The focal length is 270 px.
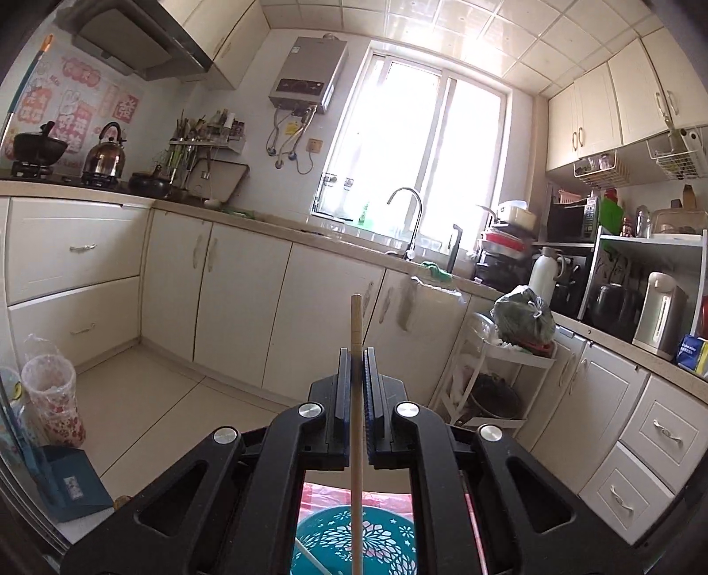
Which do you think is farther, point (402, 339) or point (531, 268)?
point (531, 268)

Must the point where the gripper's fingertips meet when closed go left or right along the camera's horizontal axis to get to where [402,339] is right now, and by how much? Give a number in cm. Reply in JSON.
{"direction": "right", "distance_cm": 20.0}

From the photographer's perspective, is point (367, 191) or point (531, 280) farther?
point (367, 191)

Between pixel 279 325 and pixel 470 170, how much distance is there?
1.487 meters

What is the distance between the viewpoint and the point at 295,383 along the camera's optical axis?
1109 mm

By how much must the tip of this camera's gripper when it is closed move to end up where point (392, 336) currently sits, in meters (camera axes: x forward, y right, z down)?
(0.920, 0.159, 0.156)

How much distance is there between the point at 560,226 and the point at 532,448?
119.2 centimetres

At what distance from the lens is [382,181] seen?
1.556 meters

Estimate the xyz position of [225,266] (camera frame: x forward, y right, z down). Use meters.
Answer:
(1.032, -0.519, -0.089)

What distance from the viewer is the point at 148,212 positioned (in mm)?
980

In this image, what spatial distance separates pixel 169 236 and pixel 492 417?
60.66 inches

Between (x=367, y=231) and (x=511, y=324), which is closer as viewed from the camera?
(x=511, y=324)

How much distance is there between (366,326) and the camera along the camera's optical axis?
3.454ft

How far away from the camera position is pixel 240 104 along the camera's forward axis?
139.3cm

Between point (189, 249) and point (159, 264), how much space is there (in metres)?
0.197

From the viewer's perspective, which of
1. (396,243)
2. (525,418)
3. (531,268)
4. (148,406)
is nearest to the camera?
(148,406)

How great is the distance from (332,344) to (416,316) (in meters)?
0.356

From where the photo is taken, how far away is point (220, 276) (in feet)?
3.412

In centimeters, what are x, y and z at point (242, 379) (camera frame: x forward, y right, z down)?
(112.0, -49.9, 41.6)

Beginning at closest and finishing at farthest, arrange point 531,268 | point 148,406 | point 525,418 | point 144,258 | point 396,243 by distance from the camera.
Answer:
point 148,406
point 525,418
point 144,258
point 531,268
point 396,243

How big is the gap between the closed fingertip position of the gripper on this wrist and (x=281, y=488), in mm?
85

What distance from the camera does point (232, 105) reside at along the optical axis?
1.391 meters

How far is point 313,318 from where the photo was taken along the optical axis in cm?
105.6

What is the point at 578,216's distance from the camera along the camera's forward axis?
106.7 cm

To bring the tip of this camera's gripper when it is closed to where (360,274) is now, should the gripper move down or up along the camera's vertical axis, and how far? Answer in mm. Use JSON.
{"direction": "up", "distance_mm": 85}

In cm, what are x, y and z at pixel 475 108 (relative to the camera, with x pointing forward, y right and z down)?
(148.8, 87.5, -127.9)

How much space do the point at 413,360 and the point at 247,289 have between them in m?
0.733
